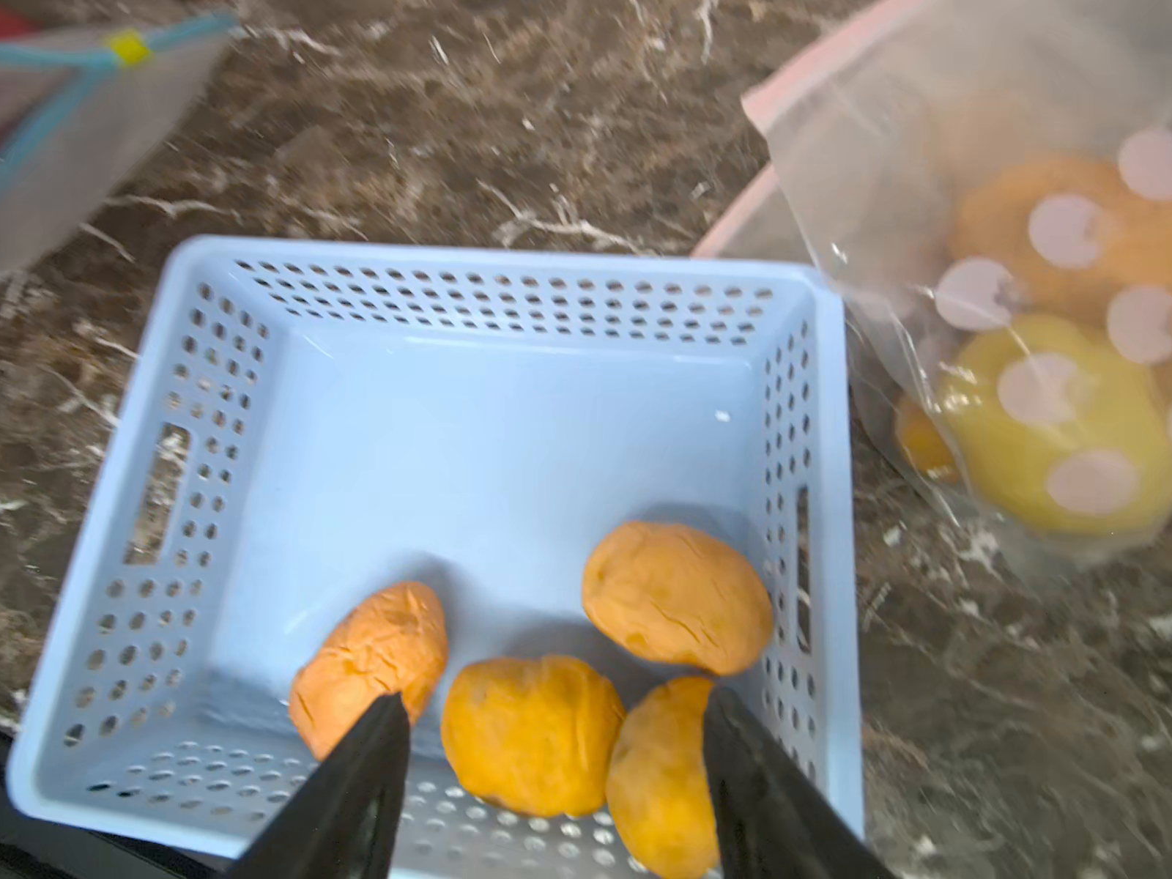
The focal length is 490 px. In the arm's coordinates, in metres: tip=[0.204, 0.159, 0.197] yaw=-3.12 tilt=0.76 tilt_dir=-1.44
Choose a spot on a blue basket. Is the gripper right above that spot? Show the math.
Blue basket: pixel (499, 456)
Where the gripper would land: (590, 637)
Gap right in the picture: about -0.055 m
Gap up in the picture: about 0.097 m
Picture right, in the arm's axes = (cos(yaw), sin(yaw)) = (cos(-3.12), sin(-3.12)) = (-1.000, -0.022)
Picture up, in the arm's axes = (-sin(yaw), cos(yaw)) = (0.022, -1.000)
Move = gap right * picture right + gap up * picture up = -0.055 * (-1.000, -0.022) + 0.097 * (0.022, -1.000) = (0.057, -0.096) m
New position = tip + move = (0.204, 0.159) + (0.057, -0.096) = (0.261, 0.063) m
Length of the move = sqrt(0.057^2 + (-0.096)^2) = 0.112 m
Lined up (within 0.02 m)? 0.112 >= 0.02, so no
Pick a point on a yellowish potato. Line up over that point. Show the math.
Yellowish potato: pixel (980, 471)
Where the gripper would land: (590, 637)
Gap right in the picture: about 0.161 m
Gap up in the picture: about 0.068 m
Picture right, in the arm's axes = (cos(yaw), sin(yaw)) = (cos(-3.12), sin(-3.12)) = (-1.000, -0.022)
Picture up, in the arm's axes = (-sin(yaw), cos(yaw)) = (0.022, -1.000)
Move = gap right * picture right + gap up * picture up = 0.161 * (-1.000, -0.022) + 0.068 * (0.022, -1.000) = (-0.160, -0.072) m
New position = tip + move = (0.204, 0.159) + (-0.160, -0.072) = (0.044, 0.087) m
Length of the move = sqrt((-0.160)^2 + (-0.072)^2) = 0.175 m
Lined up to begin with (within 0.02 m)? 0.175 >= 0.02, so no
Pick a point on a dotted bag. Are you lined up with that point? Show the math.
Dotted bag: pixel (1041, 251)
Where the gripper would land: (590, 637)
Gap right in the picture: about 0.167 m
Gap up in the picture: about 0.132 m
Picture right, in the arm's axes = (cos(yaw), sin(yaw)) = (cos(-3.12), sin(-3.12)) = (-1.000, -0.022)
Picture up, in the arm's axes = (-sin(yaw), cos(yaw)) = (0.022, -1.000)
Move = gap right * picture right + gap up * picture up = 0.167 * (-1.000, -0.022) + 0.132 * (0.022, -1.000) = (-0.164, -0.136) m
New position = tip + move = (0.204, 0.159) + (-0.164, -0.136) = (0.040, 0.023) m
Length of the move = sqrt((-0.164)^2 + (-0.136)^2) = 0.213 m
Lined up (within 0.02 m)? 0.213 >= 0.02, so no
